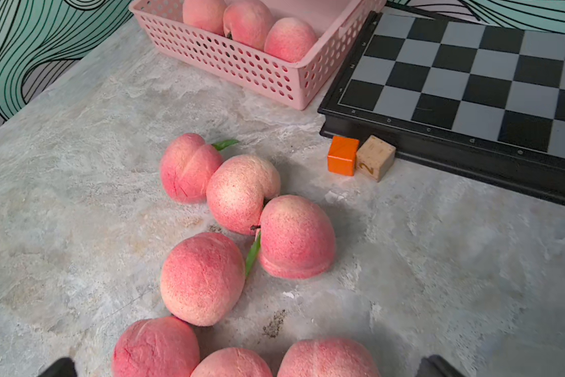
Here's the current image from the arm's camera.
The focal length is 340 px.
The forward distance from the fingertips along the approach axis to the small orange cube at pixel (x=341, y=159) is 28.2 centimeters.
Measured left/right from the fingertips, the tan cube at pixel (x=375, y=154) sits 14.0 centimeters right.
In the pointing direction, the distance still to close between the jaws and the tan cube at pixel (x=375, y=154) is 27.5 centimeters.
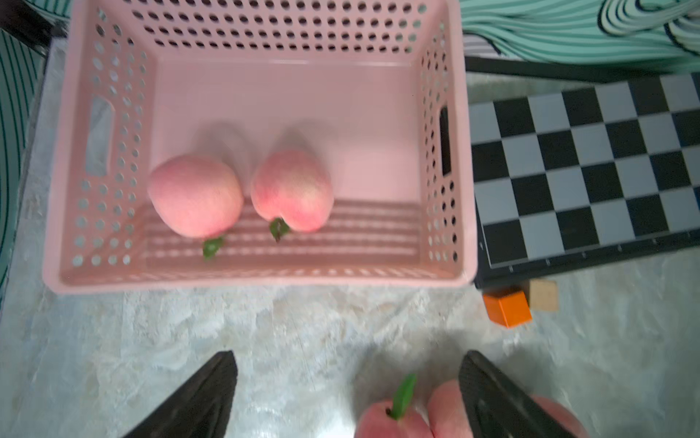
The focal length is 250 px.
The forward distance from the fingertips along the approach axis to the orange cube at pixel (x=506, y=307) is 12.8 centimeters.
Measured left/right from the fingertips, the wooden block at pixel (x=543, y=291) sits 20.7 centimeters right.
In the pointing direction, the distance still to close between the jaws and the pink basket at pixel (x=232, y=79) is 27.0 centimeters.
